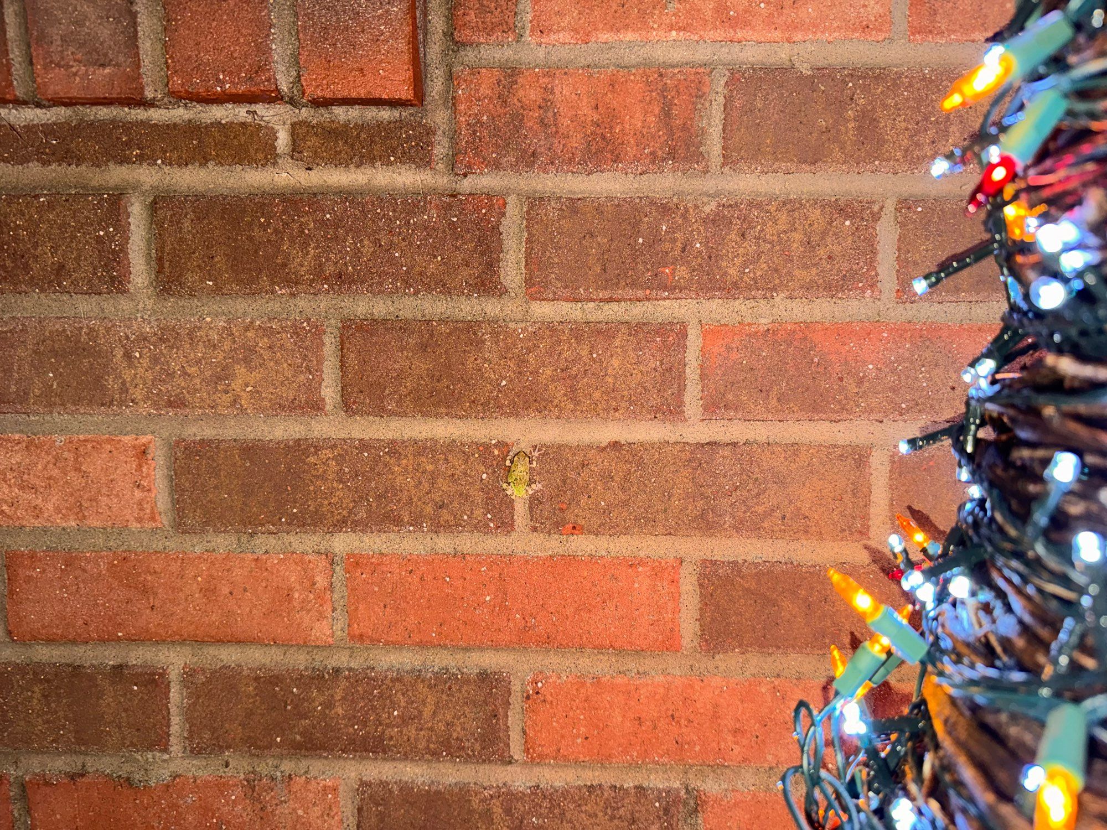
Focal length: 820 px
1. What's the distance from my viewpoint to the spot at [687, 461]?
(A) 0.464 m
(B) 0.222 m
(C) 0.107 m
A
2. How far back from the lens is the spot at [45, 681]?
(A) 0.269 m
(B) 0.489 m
B
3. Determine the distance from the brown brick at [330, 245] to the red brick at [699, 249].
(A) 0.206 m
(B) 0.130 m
A
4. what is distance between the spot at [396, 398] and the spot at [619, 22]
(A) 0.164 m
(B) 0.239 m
B
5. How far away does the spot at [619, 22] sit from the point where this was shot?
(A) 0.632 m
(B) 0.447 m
B
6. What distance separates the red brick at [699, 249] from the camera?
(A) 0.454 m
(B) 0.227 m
A
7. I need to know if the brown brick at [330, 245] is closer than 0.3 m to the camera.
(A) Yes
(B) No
B
